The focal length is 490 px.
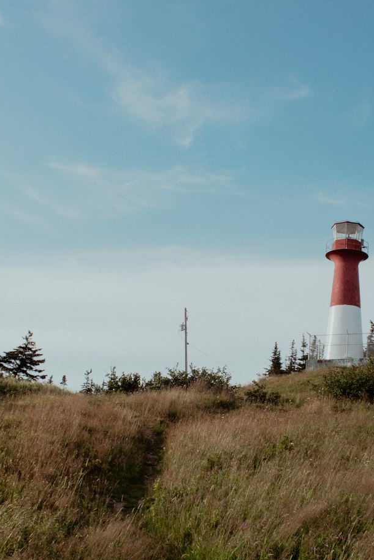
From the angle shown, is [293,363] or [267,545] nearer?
[267,545]

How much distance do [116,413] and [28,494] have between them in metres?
7.69

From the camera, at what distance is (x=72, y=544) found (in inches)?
215

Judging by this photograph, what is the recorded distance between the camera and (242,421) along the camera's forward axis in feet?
44.1

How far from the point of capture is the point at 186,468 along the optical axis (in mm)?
9443

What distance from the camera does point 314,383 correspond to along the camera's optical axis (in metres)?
25.6

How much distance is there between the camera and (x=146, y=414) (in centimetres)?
1602

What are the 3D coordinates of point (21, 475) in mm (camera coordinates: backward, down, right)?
(-7722, 3222, -2686)

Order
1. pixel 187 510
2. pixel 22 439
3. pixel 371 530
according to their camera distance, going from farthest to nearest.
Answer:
pixel 22 439 → pixel 187 510 → pixel 371 530

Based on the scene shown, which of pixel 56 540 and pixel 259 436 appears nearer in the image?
pixel 56 540

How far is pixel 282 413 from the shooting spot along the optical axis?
16271 mm

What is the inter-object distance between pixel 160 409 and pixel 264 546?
11193 millimetres

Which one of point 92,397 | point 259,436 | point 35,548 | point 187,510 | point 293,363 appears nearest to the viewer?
point 35,548

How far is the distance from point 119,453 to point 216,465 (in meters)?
2.34

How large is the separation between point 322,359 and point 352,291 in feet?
17.7

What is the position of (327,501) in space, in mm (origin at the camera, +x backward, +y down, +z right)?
(-7072, 3416, 2151)

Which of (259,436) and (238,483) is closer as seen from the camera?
(238,483)

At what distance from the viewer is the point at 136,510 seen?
25.8 ft

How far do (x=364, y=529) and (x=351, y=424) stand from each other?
792cm

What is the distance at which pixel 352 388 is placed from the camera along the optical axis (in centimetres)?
2135

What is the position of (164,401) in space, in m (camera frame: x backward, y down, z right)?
(-17.40, 4.49, -0.81)

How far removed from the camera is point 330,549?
19.2 feet

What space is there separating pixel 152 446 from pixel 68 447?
3.37m
